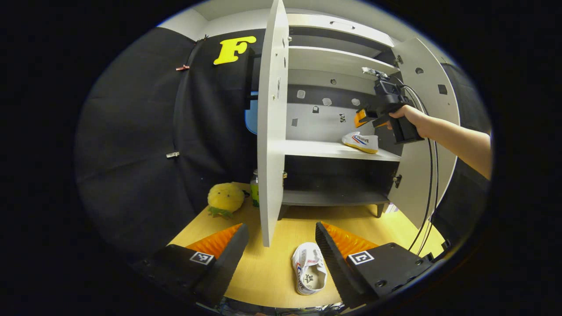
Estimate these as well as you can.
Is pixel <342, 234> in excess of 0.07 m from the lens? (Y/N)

Y

